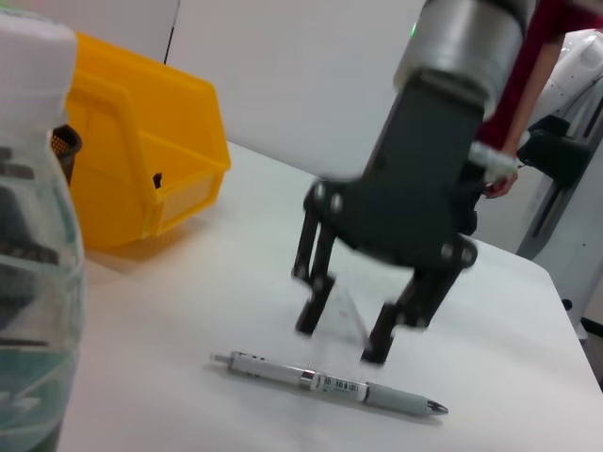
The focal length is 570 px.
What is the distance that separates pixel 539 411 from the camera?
0.408 metres

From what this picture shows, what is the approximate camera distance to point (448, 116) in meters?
0.280

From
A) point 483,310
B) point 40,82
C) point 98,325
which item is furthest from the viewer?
point 483,310

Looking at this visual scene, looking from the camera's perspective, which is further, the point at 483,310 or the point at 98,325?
the point at 483,310

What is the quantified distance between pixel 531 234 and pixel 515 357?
165.7 cm

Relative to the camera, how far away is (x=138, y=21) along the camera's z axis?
816 mm

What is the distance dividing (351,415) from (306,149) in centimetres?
53.8

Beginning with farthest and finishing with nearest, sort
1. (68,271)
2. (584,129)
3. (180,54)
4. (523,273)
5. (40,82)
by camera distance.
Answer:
1. (584,129)
2. (180,54)
3. (523,273)
4. (68,271)
5. (40,82)

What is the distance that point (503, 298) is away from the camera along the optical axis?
595 mm

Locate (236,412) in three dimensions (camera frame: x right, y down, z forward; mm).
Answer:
(-31, 97, 303)

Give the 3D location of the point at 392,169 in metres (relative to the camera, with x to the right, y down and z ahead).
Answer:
(0.046, -0.028, 0.270)

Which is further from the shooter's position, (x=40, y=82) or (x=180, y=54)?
(x=180, y=54)

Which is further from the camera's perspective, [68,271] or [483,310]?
[483,310]

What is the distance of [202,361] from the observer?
13.15 inches

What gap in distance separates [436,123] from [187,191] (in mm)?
211

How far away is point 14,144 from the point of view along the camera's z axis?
0.387 feet

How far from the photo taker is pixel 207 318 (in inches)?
14.85

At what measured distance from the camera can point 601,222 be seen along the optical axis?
188.2 cm

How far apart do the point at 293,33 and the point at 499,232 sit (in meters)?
1.544

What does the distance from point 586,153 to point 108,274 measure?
71.05 inches

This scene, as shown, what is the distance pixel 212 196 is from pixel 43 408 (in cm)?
35.6

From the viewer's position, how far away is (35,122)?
0.118 meters

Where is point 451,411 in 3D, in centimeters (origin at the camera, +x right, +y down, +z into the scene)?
(10.0, 11.8, 37.0)
